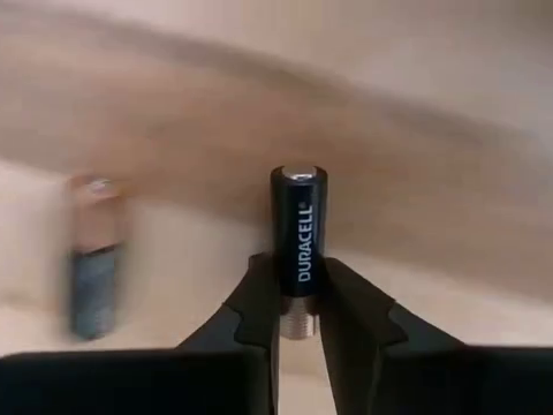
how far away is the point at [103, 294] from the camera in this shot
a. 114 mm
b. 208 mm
a. 114 mm
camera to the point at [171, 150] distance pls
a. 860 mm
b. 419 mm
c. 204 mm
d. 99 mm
d. 99 mm
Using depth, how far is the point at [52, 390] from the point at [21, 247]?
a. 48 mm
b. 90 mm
b. 90 mm
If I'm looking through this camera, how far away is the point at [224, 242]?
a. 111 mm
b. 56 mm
a. 111 mm
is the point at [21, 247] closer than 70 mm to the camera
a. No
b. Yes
a. No
